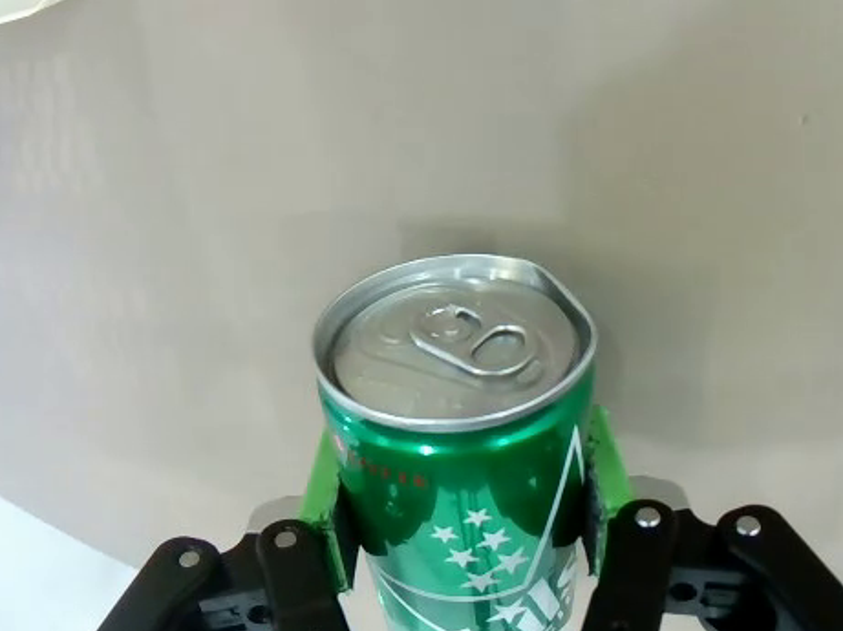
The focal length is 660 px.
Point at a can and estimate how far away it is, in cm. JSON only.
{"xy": [452, 359], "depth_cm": 11.6}
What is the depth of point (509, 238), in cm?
14.3
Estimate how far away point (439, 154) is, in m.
0.136
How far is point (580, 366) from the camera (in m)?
0.114
